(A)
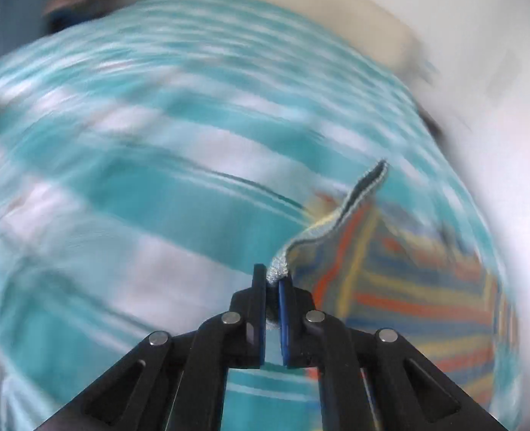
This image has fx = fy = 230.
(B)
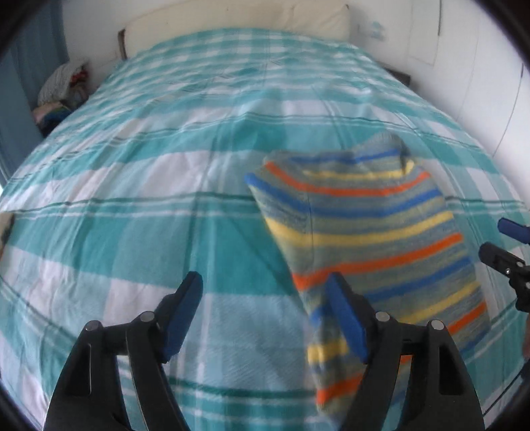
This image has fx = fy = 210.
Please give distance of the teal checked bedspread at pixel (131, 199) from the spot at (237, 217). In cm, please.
About 13.6 cm.

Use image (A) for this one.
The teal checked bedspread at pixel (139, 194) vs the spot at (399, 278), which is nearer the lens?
The teal checked bedspread at pixel (139, 194) is in front.

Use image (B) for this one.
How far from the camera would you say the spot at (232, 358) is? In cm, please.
11.8 cm, roughly.

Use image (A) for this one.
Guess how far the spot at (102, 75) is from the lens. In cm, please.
It's 31.1 cm away.

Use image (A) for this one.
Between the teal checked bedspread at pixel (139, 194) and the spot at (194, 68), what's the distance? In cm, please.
I get 36.9 cm.

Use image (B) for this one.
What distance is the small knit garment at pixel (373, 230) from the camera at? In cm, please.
Somewhere near 16.6 cm.

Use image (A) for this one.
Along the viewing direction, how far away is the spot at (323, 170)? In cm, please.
31.9 cm from the camera.

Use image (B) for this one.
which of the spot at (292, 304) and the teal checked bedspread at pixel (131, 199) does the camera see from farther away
The teal checked bedspread at pixel (131, 199), by depth.

